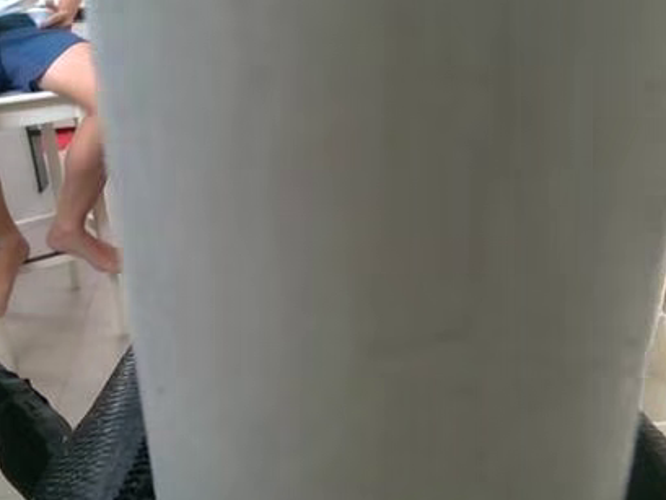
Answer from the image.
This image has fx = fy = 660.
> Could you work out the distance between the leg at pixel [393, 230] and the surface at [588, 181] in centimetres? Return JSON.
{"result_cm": 1.4}
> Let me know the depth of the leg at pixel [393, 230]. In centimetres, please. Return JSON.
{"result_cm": 4.7}
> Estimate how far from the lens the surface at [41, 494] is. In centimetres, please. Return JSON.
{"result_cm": 6.3}
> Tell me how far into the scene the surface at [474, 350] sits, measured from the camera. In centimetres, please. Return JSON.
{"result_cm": 5.1}
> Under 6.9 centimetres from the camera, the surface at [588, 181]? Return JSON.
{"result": true}
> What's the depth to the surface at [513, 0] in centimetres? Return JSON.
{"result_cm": 4.3}
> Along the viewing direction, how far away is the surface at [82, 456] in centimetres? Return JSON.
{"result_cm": 6.4}
